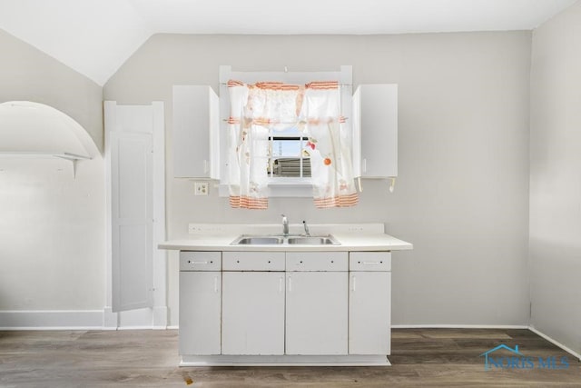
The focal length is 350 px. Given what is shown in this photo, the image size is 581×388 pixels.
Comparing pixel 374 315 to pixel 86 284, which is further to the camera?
pixel 86 284

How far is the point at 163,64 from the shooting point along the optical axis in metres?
3.05

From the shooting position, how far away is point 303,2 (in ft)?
8.47

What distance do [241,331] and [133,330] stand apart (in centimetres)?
123

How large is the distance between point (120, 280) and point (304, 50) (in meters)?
2.50

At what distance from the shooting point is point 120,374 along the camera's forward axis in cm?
231

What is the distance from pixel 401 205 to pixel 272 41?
70.9 inches

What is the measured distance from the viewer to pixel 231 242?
2551mm

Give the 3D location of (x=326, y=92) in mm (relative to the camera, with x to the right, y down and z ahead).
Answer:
(280, -794, 2771)

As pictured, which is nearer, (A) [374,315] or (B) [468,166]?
(A) [374,315]

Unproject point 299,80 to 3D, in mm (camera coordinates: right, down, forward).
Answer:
(73, -966, 3023)

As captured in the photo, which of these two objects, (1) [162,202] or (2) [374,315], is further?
(1) [162,202]

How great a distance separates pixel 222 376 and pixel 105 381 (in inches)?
28.7

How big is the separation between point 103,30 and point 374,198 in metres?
2.47

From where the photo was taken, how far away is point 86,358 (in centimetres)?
253

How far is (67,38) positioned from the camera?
238 cm

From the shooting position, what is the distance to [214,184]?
3051 millimetres

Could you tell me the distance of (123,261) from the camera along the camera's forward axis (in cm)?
300

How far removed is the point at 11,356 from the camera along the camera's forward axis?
2.54 m

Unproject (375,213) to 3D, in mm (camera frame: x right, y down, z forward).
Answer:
(734, 165, 3070)

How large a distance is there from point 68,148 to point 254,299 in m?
2.08
